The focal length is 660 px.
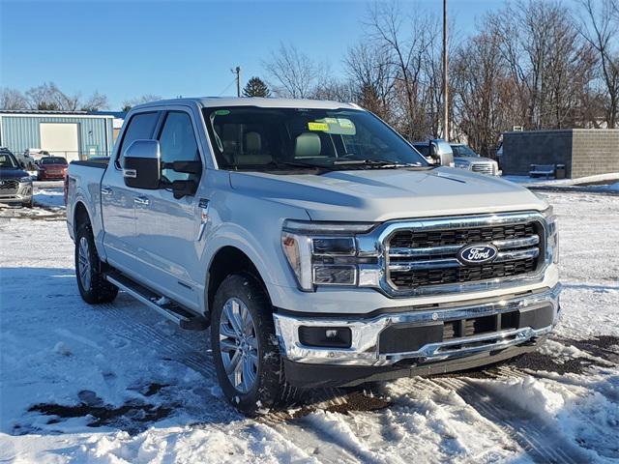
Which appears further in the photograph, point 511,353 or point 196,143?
point 196,143

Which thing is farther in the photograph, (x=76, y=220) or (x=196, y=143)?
(x=76, y=220)

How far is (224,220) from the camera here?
415 centimetres

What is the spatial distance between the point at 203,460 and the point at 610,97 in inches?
2005

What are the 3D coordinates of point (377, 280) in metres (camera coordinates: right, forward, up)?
(0.36, 3.51, -0.26)

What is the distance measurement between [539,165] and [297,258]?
27.9m

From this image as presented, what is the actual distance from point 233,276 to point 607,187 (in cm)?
2299

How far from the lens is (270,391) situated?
3820mm

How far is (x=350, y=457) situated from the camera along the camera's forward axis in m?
3.48

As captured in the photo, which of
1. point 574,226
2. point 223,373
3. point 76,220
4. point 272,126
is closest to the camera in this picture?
point 223,373

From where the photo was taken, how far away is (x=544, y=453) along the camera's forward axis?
3.49 m

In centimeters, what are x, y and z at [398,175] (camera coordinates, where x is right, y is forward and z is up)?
(60, 443, 38)

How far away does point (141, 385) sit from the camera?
462cm

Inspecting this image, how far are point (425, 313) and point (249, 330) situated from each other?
1.07 m

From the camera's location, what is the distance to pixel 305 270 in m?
3.53

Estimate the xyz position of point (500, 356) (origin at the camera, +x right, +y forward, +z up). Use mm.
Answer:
(1145, 3982, -745)

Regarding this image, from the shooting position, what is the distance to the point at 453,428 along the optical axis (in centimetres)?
377

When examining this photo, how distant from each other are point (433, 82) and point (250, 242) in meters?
36.1

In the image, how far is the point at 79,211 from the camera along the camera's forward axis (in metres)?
7.48

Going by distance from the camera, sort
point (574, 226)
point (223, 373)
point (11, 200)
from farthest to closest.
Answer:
point (11, 200) → point (574, 226) → point (223, 373)

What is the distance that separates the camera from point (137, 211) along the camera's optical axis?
219 inches

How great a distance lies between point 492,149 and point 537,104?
20.2 ft

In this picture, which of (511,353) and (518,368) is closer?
(511,353)
